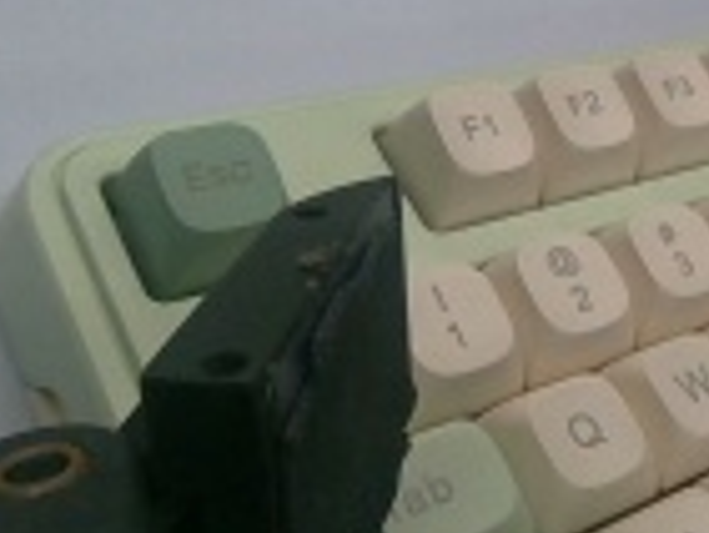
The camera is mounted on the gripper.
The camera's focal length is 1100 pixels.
### quick check: the point at (470, 434) or the point at (299, 404) closer to cam?
The point at (299, 404) is closest.

### quick check: the Esc key near (193, 198) or the point at (98, 455) closer to cam?
The point at (98, 455) is closest.

### How far is the point at (480, 379) from me, looking through this camera (millimeters)?
Estimated at 131 mm.

